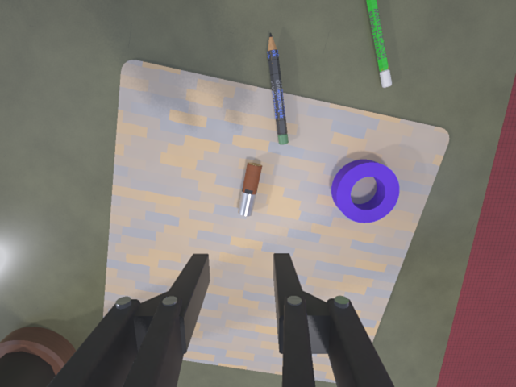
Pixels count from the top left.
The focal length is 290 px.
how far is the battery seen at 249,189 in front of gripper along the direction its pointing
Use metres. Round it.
0.14 m
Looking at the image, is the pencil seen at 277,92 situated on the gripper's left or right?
Right
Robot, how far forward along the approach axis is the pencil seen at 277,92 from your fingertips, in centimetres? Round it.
14 cm
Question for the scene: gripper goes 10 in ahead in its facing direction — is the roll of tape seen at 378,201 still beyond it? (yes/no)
No
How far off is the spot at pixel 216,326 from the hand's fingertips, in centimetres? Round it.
23 cm
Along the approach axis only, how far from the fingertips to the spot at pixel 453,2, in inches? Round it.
6 in
